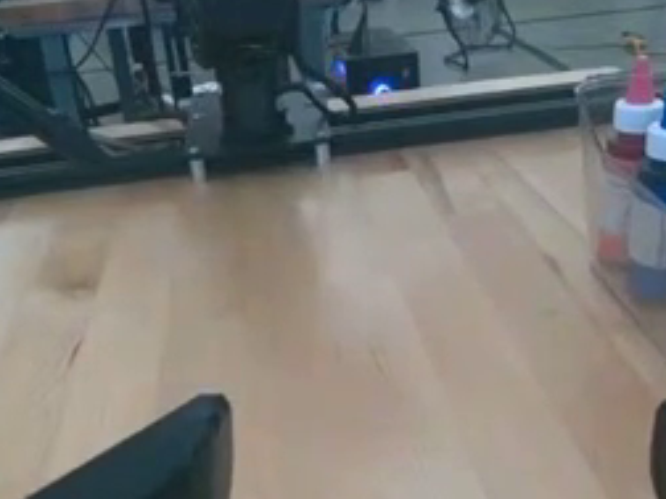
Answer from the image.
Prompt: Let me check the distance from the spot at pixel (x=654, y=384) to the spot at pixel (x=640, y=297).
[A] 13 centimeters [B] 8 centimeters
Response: B

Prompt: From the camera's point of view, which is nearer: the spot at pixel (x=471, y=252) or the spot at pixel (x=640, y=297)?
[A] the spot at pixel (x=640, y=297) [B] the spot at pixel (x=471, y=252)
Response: A

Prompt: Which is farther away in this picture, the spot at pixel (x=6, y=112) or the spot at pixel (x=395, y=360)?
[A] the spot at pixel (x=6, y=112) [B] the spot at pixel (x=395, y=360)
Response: A

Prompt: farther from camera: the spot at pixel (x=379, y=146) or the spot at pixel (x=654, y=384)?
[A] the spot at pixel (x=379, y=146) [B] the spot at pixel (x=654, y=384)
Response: A

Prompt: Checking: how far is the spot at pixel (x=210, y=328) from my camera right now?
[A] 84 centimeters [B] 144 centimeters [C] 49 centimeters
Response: C

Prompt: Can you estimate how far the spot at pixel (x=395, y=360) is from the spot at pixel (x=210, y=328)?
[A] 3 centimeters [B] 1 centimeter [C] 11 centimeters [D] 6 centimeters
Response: C

